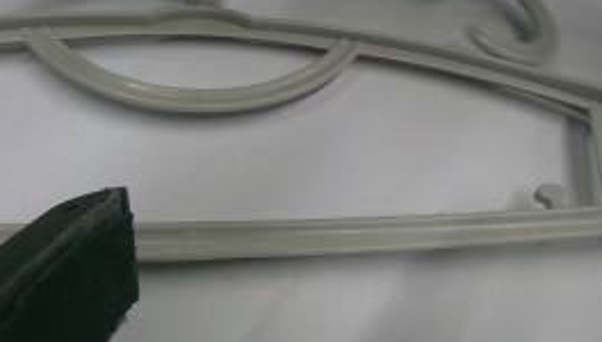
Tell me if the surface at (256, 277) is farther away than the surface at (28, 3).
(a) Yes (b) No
(b) No
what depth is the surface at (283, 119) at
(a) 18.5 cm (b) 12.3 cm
(a) 18.5 cm
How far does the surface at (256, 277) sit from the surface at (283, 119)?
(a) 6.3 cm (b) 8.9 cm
(a) 6.3 cm
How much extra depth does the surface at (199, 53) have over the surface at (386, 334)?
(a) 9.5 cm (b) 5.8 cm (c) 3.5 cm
(b) 5.8 cm
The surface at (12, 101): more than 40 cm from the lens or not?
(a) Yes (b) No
(b) No
